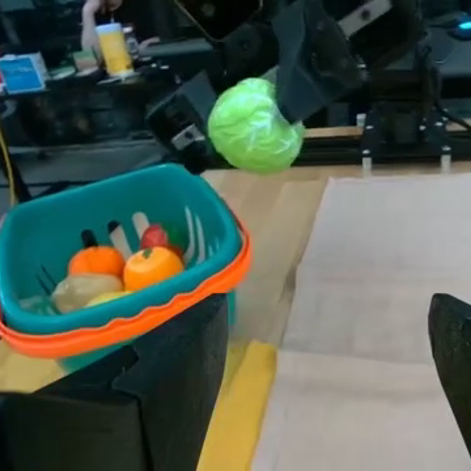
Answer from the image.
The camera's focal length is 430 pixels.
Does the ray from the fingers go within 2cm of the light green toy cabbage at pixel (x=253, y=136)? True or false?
false
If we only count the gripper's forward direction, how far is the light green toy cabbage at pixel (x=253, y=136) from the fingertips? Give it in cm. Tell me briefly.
10.8cm in the pointing direction.
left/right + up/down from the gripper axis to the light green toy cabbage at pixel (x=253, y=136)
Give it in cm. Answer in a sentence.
Move 2.9cm left and 3.3cm up.
